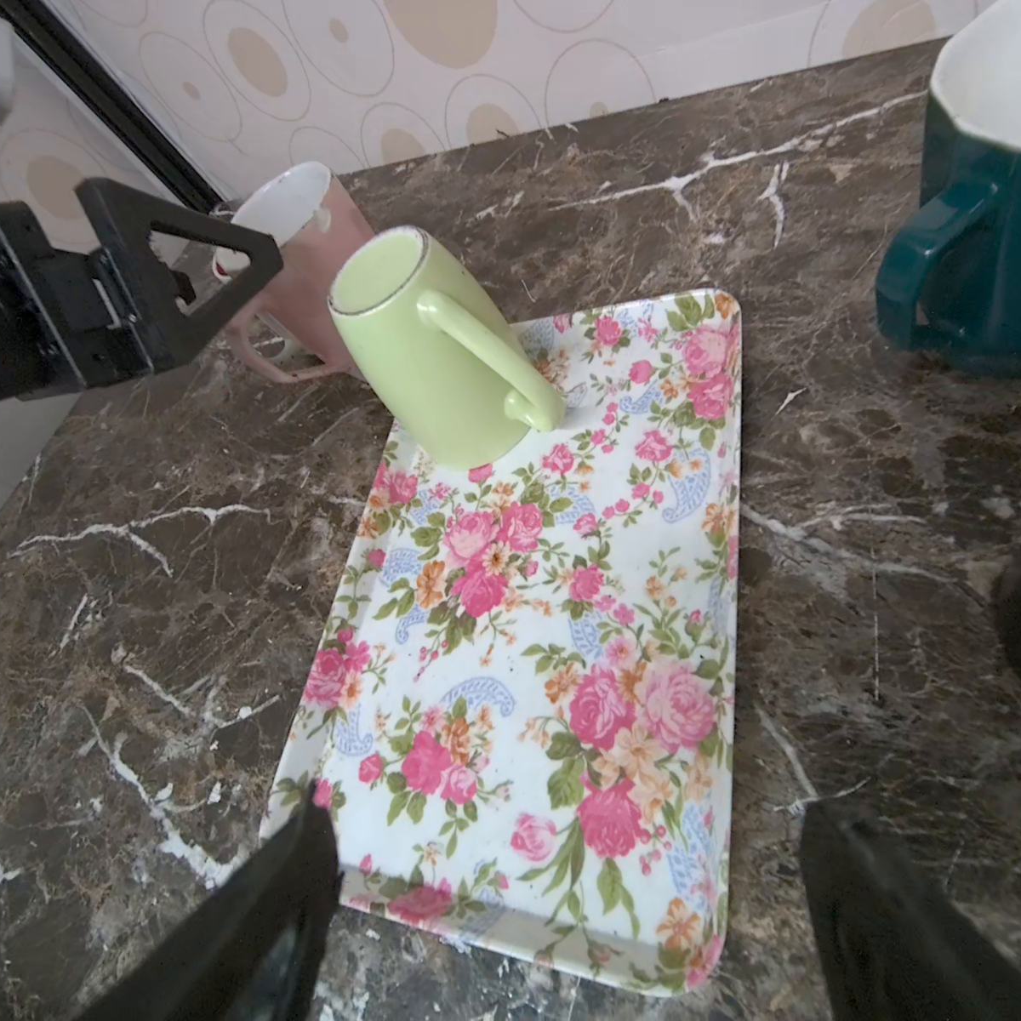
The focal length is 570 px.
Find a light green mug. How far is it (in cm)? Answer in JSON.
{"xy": [423, 327], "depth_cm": 26.5}
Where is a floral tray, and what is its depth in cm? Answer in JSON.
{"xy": [514, 725], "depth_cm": 25.7}
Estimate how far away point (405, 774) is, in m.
0.27
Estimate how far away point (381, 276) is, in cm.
28.1
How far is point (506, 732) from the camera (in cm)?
25.7
